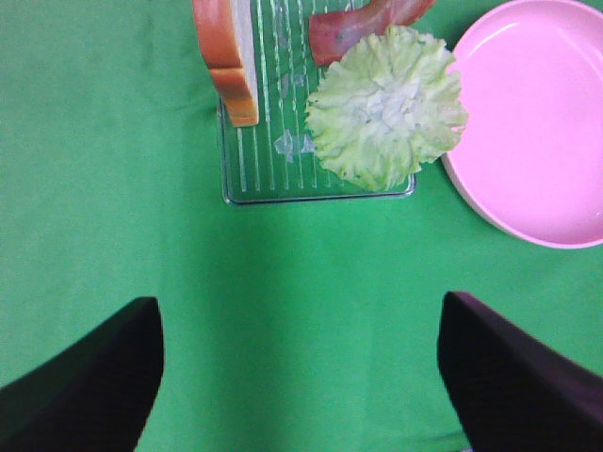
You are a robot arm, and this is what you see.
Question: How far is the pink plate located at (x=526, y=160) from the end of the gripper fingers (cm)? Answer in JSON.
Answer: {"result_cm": 34.2}

